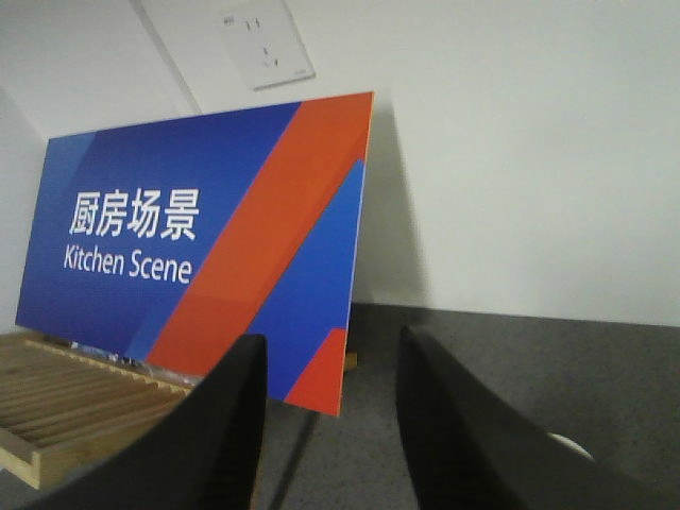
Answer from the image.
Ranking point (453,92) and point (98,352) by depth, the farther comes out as point (98,352).
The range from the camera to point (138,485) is 6.4 centimeters.
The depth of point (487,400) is 8.8 centimeters.
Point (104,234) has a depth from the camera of 71.1 centimeters.
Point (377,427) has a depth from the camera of 60.8 centimeters.
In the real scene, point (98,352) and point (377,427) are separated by 38.0 centimeters, point to point.
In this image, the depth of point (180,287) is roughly 61.0 centimeters.
